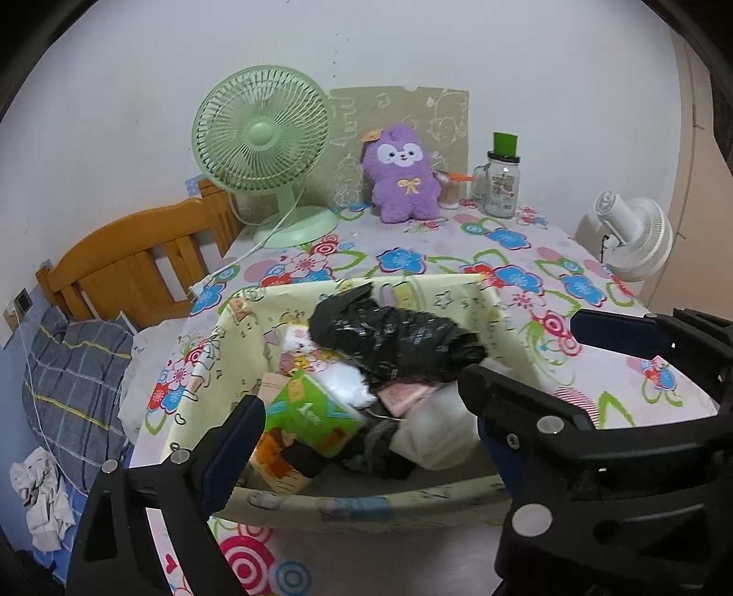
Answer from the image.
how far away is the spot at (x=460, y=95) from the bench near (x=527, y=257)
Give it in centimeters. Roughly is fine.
It's about 42 cm.
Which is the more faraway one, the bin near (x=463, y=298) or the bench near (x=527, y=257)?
The bench sits farther back.
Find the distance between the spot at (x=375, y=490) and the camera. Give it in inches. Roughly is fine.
The depth is 7 in.
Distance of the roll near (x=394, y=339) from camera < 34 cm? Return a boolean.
true
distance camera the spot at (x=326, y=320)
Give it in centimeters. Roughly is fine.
Roughly 17 cm.
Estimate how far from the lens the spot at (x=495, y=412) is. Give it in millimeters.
I'd estimate 74 mm.
